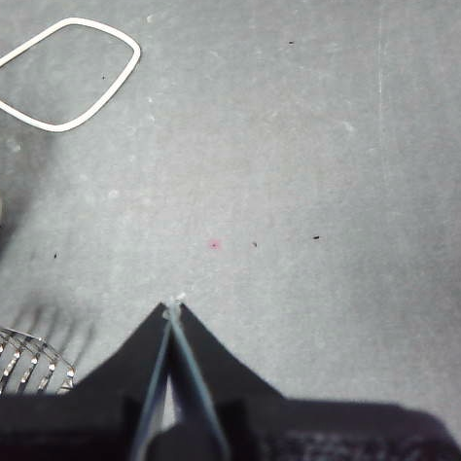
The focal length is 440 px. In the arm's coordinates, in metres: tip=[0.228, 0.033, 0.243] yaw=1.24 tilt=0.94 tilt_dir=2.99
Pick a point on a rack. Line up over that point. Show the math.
Rack: at (20, 360)
Spot straight below the gripper: (250, 420)
Error right in the image ~ -0.196 m
Error up in the image ~ 0.053 m
Image right, in the arm's axes = (cos(yaw), sin(yaw)) = (cos(1.24), sin(1.24)) = (0.325, 0.946)
Image up, in the arm's axes = (-sin(yaw), cos(yaw)) = (-0.946, 0.325)
Move = error right * image right + error up * image up = -0.196 * (0.325, 0.946) + 0.053 * (-0.946, 0.325) = (-0.114, -0.168) m
New position = tip + move = (0.228, 0.033) + (-0.114, -0.168) = (0.114, -0.135) m
Length of the move = sqrt((-0.114)**2 + (-0.168)**2) = 0.203 m
Lined up before moving (within 0.02 m)? 0.203 >= 0.02, so no
